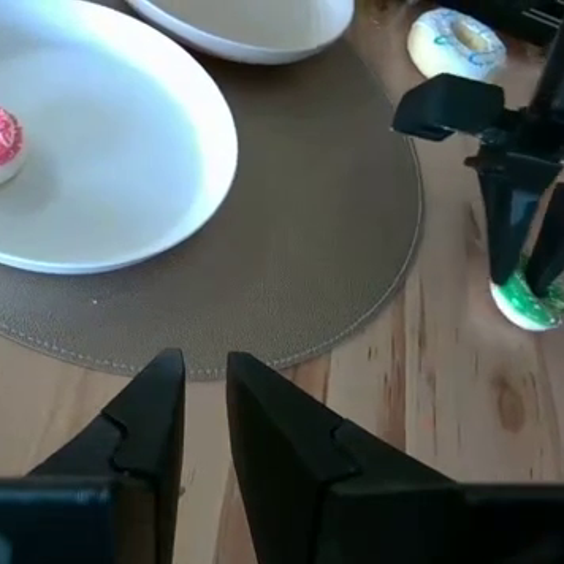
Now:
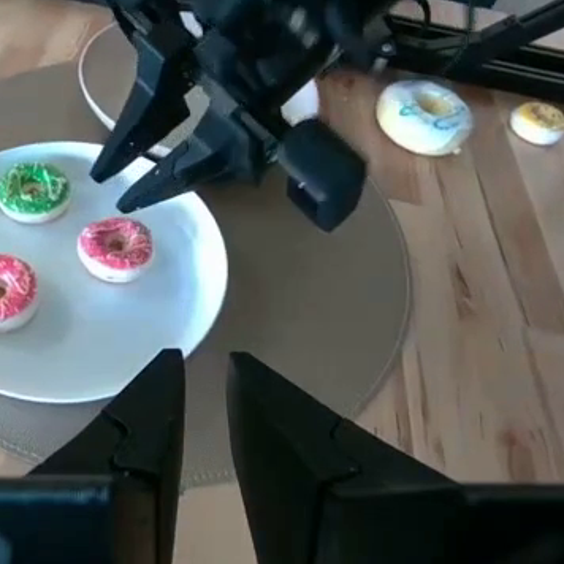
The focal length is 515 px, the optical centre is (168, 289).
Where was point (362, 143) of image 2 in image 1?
[389, 67]
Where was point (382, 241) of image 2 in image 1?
[399, 167]
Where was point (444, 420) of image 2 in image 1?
[440, 352]
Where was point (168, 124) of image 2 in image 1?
out of view
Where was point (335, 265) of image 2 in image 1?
[347, 181]
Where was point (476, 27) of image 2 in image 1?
out of view
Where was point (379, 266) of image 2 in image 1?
[393, 191]
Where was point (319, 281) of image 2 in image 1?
[329, 194]
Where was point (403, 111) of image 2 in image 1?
[438, 40]
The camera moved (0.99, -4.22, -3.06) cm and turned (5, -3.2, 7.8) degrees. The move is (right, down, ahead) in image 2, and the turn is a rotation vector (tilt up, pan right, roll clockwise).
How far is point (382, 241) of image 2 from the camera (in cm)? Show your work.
Match in image 1: (399, 167)
Lens distortion: small
Without the rotation = (399, 167) rotated by (-5, 3.2, -7.8) degrees = (413, 179)
Disparity in y = 179 - 241 = -62 px
Pixels from centre = 179 - 289 = -110 px
Depth = (focal length * move down - pixels from centre * move ahead) / disparity = (515 * (-4.22) - (-110) * (-3.06)) / (-62) = (-2173.3 - 336.6) / (-62) = -2509.9 / (-62) = 40.5 cm
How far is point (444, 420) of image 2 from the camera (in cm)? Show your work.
Match in image 1: (440, 352)
Lens distortion: small
Without the rotation = (440, 352) rotated by (-5, 3.2, -7.8) degrees = (491, 359)
Disparity in y = 359 - 420 = -61 px
Pixels from centre = 359 - 289 = 70 px
Depth = (focal length * move down - pixels from centre * move ahead) / disparity = (515 * (-4.22) - 70 * (-3.06)) / (-61) = (-2173.3 - (-214.2)) / (-61) = -1959.1 / (-61) = 32.1 cm
